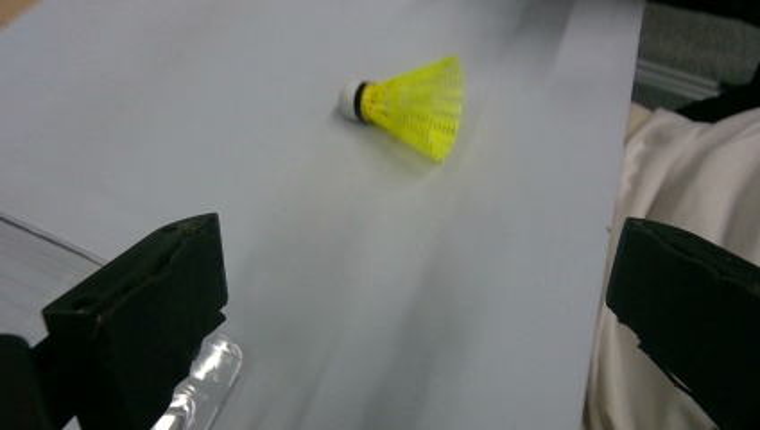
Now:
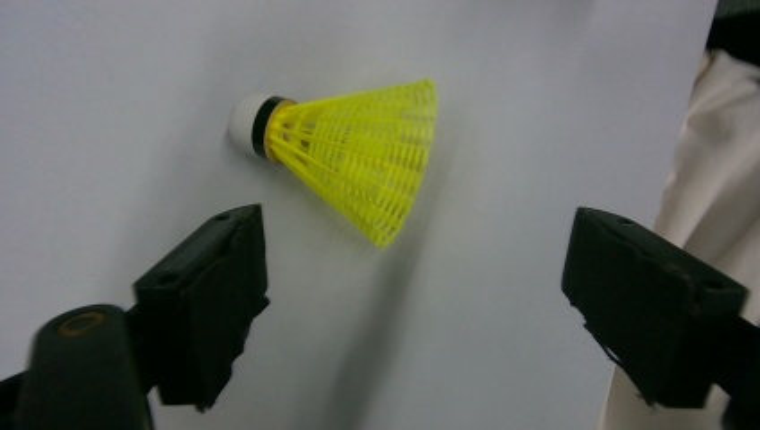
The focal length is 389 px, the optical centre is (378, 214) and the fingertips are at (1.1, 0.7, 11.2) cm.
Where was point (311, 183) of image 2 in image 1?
[392, 127]
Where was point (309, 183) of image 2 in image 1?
[391, 128]
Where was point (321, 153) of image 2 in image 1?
[395, 109]
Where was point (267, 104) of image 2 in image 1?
[361, 85]
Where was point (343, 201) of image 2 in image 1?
[412, 136]
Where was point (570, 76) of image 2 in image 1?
[548, 93]
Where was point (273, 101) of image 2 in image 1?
[363, 83]
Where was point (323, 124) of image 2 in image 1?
[395, 94]
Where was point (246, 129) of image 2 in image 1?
[349, 99]
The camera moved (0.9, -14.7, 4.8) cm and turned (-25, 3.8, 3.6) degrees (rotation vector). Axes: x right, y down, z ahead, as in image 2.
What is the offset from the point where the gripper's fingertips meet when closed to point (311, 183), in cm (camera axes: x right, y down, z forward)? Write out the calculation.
Match in image 1: (392, 127)
Lens distortion: small
Corrected for the turn = (392, 127) rotated by (25, -3.8, -3.6) degrees = (353, -86)
Parallax in y = -86 - 183 = -269 px
Pixels from centre = -86 - 214 = -300 px
Depth = (focal length × move down - pixels from centre × move ahead) / parallax = (389 × (-14.7) - (-300) × 4.8) / (-269) = (-5718.3 - (-1440)) / (-269) = -4278.3 / (-269) = 15.9 cm
Right of the camera = (x - centre x) × depth / focal length = (311 - 378) × 15.9 / 389 = -2.7 cm
Down from the camera = (y - centre y) × depth / focal length = (183 - 214) × 15.9 / 389 = -1.3 cm
Offset = (right, down, depth) - fingertips = (-2.7, -1.3, 15.9) - (1.1, 0.7, 11.2) = (-3.8, -2.0, 4.7) cm
If I closed now, would that point be between the fingertips? no
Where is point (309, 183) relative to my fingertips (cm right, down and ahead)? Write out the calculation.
Match in image 1: (391, 128)
Lens distortion: small
Corrected for the turn = (391, 128) rotated by (25, -3.8, -3.6) degrees = (352, -84)
Parallax in y = -84 - 183 = -267 px
Pixels from centre = -84 - 214 = -298 px
Depth = (focal length × move down - pixels from centre × move ahead) / parallax = (389 × (-14.7) - (-298) × 4.8) / (-267) = (-5718.3 - (-1430.4)) / (-267) = -4287.9 / (-267) = 16.1 cm
Right of the camera = (x - centre x) × depth / focal length = (309 - 378) × 16.1 / 389 = -2.9 cm
Down from the camera = (y - centre y) × depth / focal length = (183 - 214) × 16.1 / 389 = -1.3 cm
Offset = (right, down, depth) - fingertips = (-2.9, -1.3, 16.1) - (1.1, 0.7, 11.2) = (-4.0, -2.0, 4.9) cm
If I closed now, would that point be between the fingertips? no
